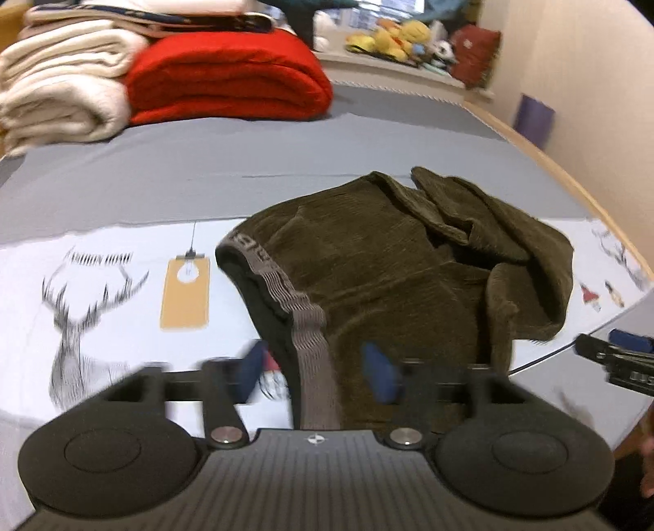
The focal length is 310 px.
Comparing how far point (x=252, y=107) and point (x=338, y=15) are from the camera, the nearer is point (x=252, y=107).
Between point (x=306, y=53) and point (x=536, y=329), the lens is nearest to point (x=536, y=329).
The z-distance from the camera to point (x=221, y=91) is 63 cm.
